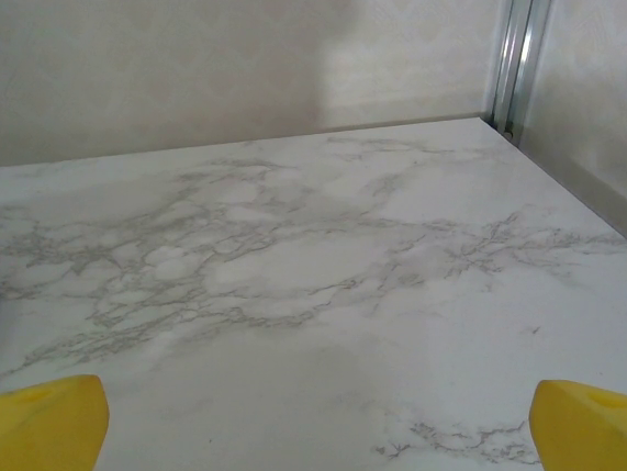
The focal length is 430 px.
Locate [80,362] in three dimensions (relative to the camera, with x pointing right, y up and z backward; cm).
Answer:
(-12.4, -6.8, -23.0)

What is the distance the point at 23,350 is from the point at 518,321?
0.274 metres

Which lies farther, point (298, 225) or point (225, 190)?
point (225, 190)

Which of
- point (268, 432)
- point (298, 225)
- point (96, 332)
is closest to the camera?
point (268, 432)

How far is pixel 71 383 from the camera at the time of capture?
84 millimetres

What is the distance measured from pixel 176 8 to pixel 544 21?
36.4cm

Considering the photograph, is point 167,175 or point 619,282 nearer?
point 619,282

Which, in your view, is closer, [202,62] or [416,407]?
[416,407]

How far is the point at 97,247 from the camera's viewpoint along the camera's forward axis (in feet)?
1.031

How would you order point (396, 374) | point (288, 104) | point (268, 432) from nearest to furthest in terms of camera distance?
point (268, 432) < point (396, 374) < point (288, 104)

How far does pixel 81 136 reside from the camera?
467mm

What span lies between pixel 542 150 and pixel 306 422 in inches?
15.95

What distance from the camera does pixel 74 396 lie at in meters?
0.083

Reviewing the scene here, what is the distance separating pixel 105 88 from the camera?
442mm

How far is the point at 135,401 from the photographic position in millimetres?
209

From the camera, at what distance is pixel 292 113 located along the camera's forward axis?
485 mm

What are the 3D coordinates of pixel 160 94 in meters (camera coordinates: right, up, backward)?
(-0.160, 0.148, -0.453)

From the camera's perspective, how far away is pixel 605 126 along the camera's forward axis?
37.2cm

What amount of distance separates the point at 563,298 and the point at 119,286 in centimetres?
27.3

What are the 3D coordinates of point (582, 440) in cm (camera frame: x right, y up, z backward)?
(4.8, -3.7, -7.6)

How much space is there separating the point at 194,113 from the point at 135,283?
0.252m

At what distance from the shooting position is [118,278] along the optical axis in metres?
0.284

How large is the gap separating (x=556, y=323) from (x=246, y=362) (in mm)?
169
